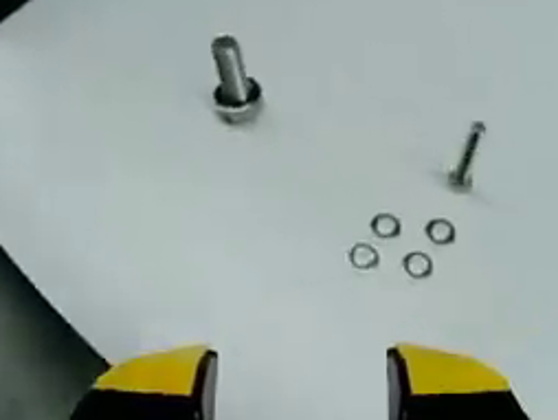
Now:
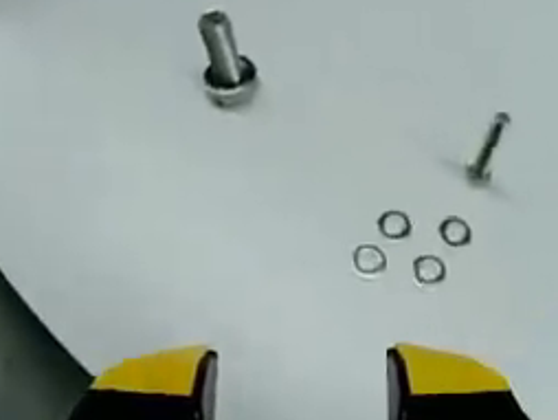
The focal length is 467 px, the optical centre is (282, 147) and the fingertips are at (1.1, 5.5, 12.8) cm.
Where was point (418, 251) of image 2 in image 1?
[407, 249]
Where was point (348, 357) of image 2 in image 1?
[346, 353]
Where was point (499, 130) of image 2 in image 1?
[476, 139]
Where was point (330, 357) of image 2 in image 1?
[329, 356]
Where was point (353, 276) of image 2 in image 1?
[348, 271]
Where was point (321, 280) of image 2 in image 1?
[317, 284]
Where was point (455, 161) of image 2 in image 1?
[439, 169]
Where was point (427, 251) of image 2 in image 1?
[415, 249]
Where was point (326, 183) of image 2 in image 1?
[323, 191]
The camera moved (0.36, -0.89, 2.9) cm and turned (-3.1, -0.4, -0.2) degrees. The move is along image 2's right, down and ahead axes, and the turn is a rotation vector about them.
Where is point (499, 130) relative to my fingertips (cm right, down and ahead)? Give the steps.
Same point in image 1: (476, 139)
Lens distortion: too large to triangulate
Estimated depth: about 21.4 cm
Right of the camera: about 10.8 cm
Down from the camera: about -0.8 cm
From the fingertips = (right, down, depth) - fingertips = (10.8, -0.8, 21.4) - (1.1, 5.5, 12.8) = (9.7, -6.3, 8.6) cm
Would the fingertips close on that exact spot? no
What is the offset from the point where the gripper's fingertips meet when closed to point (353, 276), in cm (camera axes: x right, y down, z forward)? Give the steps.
Same point in image 1: (348, 271)
Lens distortion: small
Without the rotation = (348, 271) rotated by (3.1, 0.4, 0.2) degrees = (350, 245)
Parallax in y = 245 - 276 = -31 px
Pixels from centre = 245 - 147 = 98 px
Depth = (focal length * move down - pixels from centre * move ahead) / parallax = (467 * (-0.89) - 98 * 2.9) / (-31) = (-415.63 - 284.2) / (-31) = -699.83 / (-31) = 22.6 cm
Right of the camera: about 3.6 cm
Down from the camera: about 6.5 cm
From the fingertips = (right, down, depth) - fingertips = (3.6, 6.5, 22.6) - (1.1, 5.5, 12.8) = (2.5, 1.0, 9.8) cm
Would the fingertips close on that exact spot? no
